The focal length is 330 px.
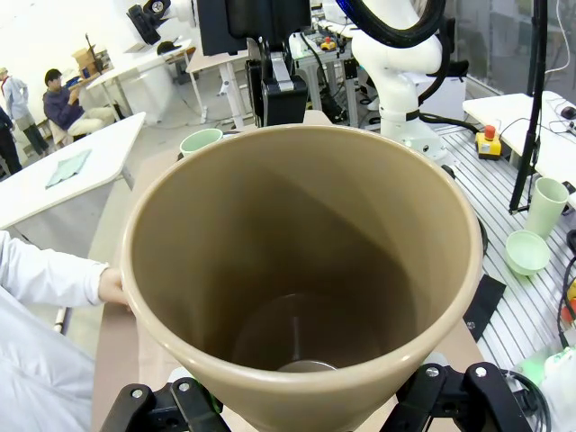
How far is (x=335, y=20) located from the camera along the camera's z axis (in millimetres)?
2353

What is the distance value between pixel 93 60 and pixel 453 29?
4110 millimetres

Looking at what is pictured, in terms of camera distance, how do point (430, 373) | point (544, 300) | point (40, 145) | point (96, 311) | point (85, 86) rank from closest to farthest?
point (430, 373)
point (544, 300)
point (96, 311)
point (85, 86)
point (40, 145)

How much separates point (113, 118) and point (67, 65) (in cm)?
155.5

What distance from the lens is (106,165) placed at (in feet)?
3.55

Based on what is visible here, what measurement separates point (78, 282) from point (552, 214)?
0.96m

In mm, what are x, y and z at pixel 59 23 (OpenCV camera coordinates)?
(-3209, -2770, 3162)

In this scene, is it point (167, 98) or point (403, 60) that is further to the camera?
point (167, 98)

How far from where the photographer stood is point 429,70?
729 millimetres

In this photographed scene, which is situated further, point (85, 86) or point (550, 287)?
point (85, 86)

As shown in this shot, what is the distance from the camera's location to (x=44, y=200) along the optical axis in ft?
3.34

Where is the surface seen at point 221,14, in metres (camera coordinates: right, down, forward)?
(-0.048, -0.150, 0.202)

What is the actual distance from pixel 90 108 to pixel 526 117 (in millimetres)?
4397

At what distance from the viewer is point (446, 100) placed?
2.19 metres

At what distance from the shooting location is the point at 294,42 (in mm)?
2029

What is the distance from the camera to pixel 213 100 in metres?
3.88

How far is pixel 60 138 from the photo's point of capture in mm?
3112

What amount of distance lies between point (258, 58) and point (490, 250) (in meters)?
0.68

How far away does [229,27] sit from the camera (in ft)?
0.69

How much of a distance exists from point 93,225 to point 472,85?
13.515 ft

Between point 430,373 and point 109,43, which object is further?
point 109,43

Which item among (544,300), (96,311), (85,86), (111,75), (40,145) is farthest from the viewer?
(40,145)

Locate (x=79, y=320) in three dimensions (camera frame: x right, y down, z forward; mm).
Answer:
(-1308, 629, 1694)
